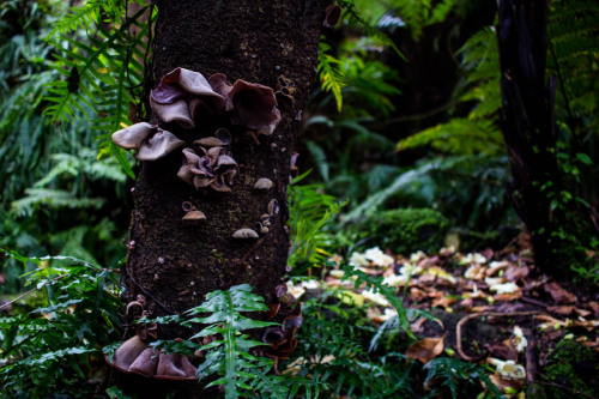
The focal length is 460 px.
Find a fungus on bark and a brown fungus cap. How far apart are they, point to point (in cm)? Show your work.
Fungus on bark: at (183, 97), depth: about 45.1 cm
Brown fungus cap: at (248, 103), depth: about 46.5 cm
Difference in the image plane: about 6.2 cm
Depth difference = 46.5 - 45.1 = 1.4 cm
Straight-line distance = sqrt(difference in the image plane^2 + depth difference^2) = sqrt(6.2^2 + 1.4^2) = 6.4 cm
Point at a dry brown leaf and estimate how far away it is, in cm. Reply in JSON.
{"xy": [425, 349], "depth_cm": 66.1}
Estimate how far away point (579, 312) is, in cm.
69.0
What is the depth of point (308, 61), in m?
0.524
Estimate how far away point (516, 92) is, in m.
0.756
